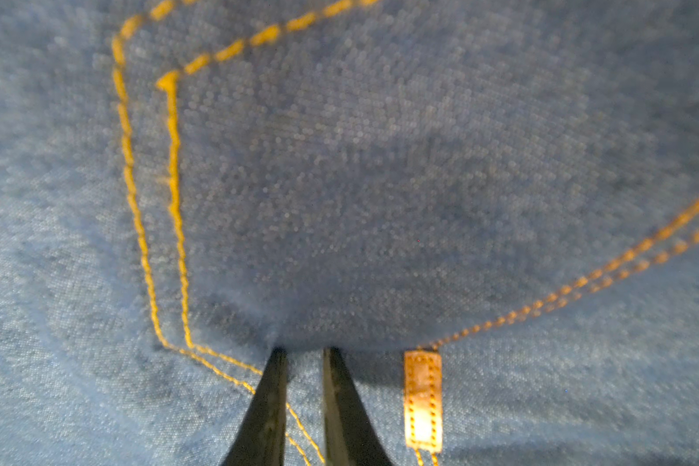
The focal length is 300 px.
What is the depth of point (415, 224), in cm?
6.9
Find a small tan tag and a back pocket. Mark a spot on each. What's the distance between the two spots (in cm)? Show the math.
Small tan tag: at (422, 399), depth ≈ 9.5 cm
Back pocket: at (355, 167), depth ≈ 6.5 cm
Difference across the image ≈ 7.2 cm
Depth difference = 9.5 - 6.5 = 3.0 cm
Total distance = √(difference across the image² + depth difference²) = √(7.2² + 3.0²) = 7.8 cm
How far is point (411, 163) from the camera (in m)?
0.064
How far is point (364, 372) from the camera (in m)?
0.092
